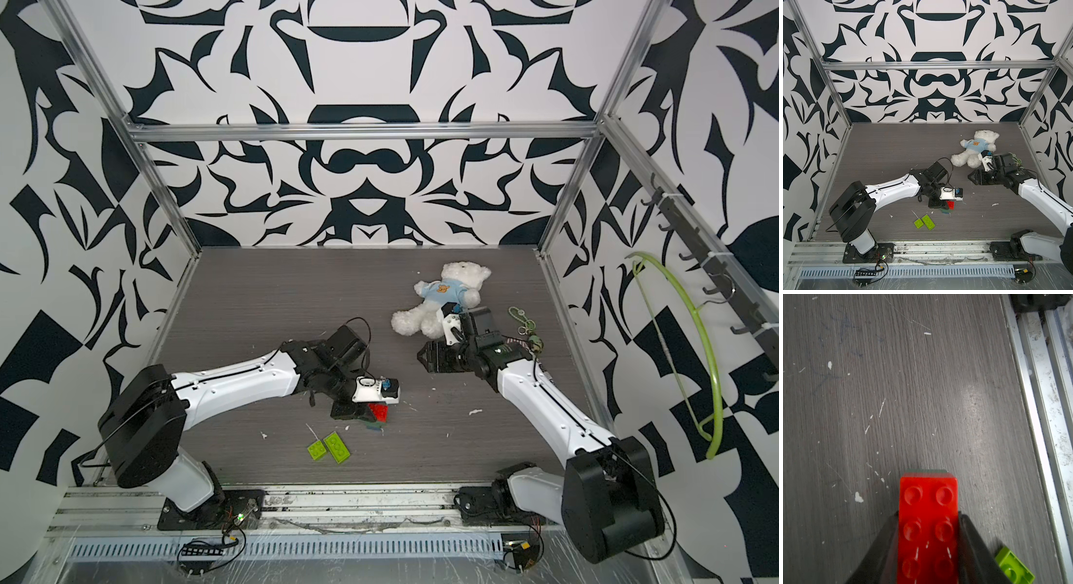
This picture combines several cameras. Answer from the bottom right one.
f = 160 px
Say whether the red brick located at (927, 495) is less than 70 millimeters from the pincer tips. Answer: yes
